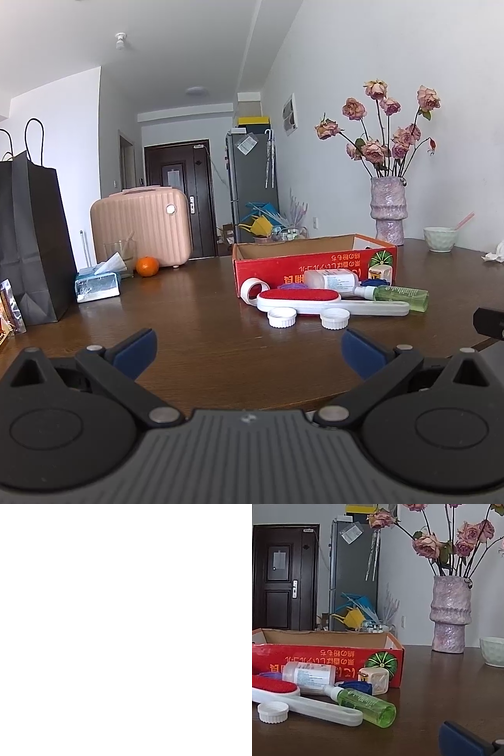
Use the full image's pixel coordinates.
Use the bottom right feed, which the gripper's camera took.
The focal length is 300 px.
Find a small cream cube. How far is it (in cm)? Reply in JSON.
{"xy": [374, 680], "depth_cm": 47.4}
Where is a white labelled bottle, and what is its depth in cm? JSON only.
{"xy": [310, 678], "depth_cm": 45.2}
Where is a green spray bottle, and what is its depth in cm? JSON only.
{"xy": [366, 707], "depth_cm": 36.6}
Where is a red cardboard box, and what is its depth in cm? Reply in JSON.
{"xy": [314, 653], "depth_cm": 51.0}
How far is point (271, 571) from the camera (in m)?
4.908
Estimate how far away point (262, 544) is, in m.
4.806
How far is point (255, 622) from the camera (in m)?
5.043
